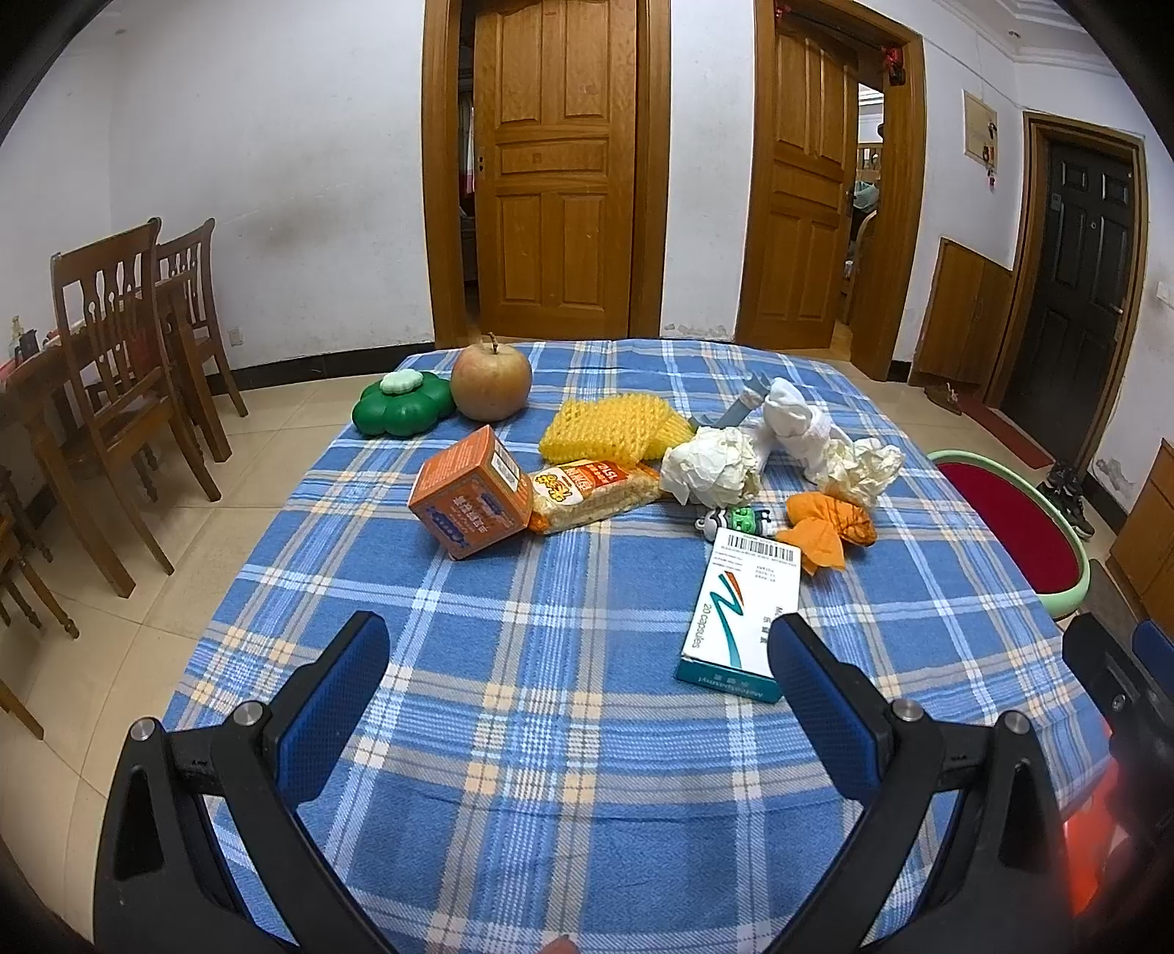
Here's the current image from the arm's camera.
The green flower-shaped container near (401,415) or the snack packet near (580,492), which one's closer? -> the snack packet
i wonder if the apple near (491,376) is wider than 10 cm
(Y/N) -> N
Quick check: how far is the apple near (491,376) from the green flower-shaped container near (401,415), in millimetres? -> 80 mm
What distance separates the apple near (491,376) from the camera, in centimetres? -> 33.8 cm
